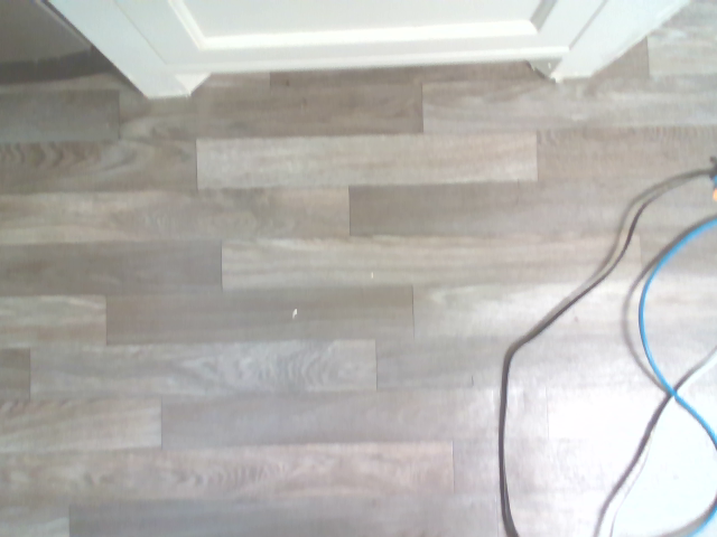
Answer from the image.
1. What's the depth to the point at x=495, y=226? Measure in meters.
About 0.874m
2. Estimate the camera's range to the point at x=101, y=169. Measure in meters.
About 0.875m
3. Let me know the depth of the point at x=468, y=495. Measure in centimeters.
About 86.2cm
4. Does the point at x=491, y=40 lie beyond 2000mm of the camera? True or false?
False
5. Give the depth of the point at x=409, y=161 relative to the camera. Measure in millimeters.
About 877mm
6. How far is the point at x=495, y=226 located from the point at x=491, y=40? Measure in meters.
About 0.234m
